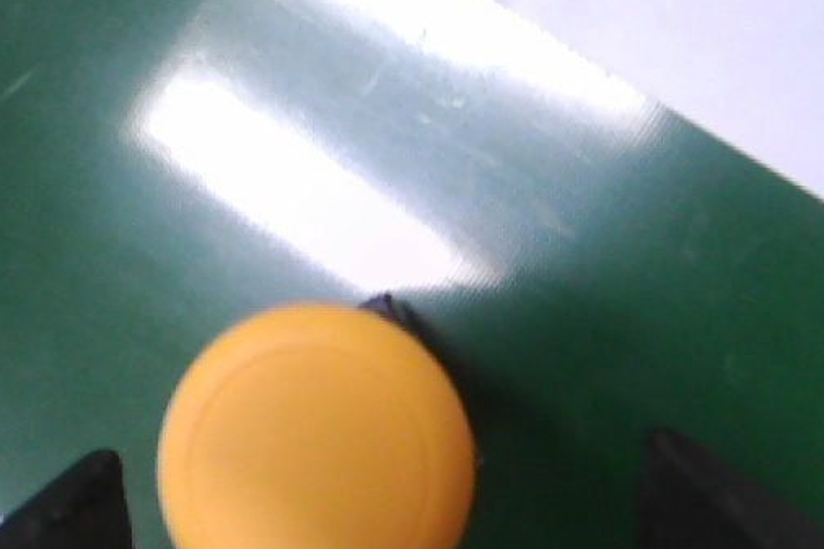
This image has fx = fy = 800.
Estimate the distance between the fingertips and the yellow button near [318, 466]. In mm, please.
22
